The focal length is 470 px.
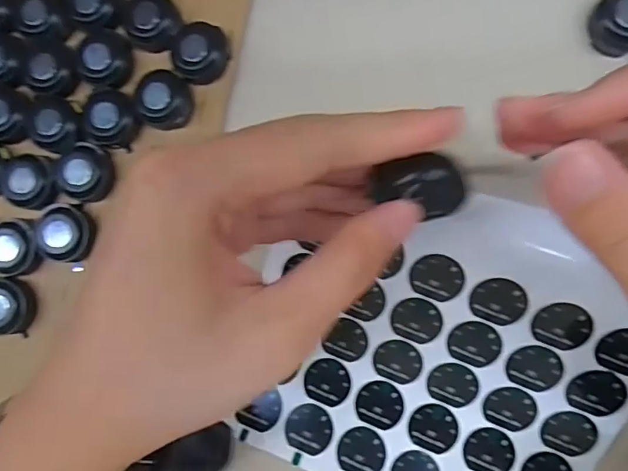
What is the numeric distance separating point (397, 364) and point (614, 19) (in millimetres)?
193

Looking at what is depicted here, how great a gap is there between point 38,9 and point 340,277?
0.783ft

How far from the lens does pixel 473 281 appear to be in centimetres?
20.9

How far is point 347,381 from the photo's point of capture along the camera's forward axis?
0.791 ft

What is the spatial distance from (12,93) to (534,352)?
30.2 centimetres

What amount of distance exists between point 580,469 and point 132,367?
0.213 metres

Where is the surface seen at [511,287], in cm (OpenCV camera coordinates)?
(8.6, 2.3, 20.5)

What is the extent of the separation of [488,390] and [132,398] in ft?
0.544

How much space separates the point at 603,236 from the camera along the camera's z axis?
4.97 inches

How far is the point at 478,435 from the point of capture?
232 millimetres

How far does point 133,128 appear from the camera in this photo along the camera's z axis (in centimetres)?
25.3

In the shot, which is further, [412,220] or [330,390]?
[330,390]

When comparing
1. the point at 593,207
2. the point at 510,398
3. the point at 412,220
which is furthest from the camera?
the point at 510,398

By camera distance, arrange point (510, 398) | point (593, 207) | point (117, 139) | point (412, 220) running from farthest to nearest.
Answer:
point (117, 139)
point (510, 398)
point (412, 220)
point (593, 207)

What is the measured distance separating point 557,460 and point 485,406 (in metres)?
0.042

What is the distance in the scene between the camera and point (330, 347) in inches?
9.54

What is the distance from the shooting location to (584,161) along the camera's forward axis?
125 mm

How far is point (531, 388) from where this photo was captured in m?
0.220

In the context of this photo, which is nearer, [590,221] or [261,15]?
[590,221]

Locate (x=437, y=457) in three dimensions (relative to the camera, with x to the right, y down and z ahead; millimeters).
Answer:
(61, 109, 233)

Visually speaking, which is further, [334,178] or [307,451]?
[307,451]

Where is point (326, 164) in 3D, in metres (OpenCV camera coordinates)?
(0.003, -0.019, 0.129)

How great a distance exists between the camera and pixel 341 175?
157 millimetres
